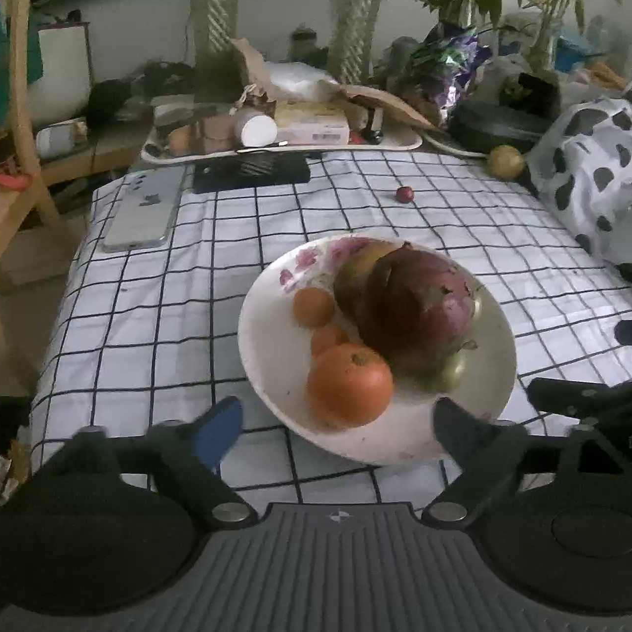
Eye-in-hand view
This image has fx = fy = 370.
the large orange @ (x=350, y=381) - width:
5 cm
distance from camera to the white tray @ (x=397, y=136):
54 cm
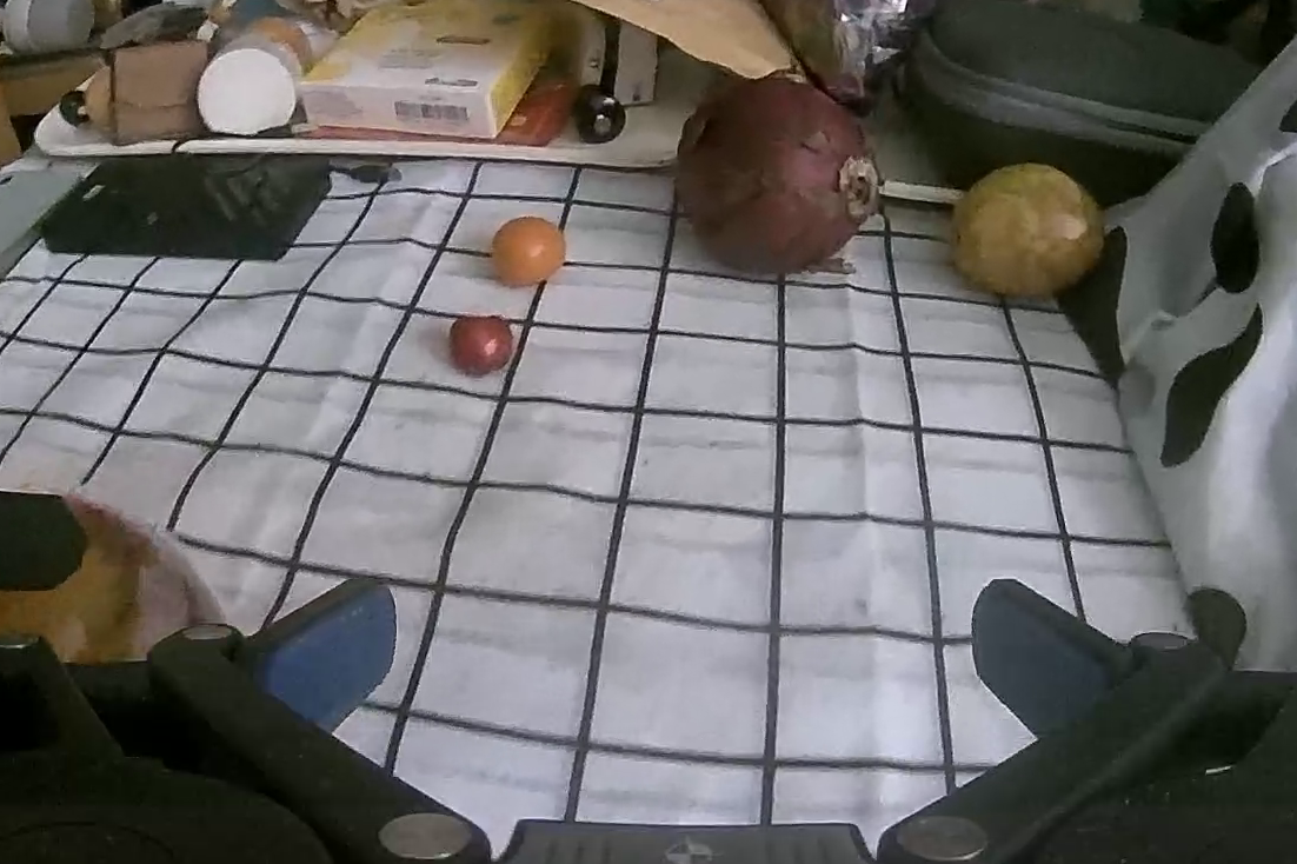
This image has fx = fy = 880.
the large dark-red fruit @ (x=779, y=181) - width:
7 cm
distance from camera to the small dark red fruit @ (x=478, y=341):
30 cm
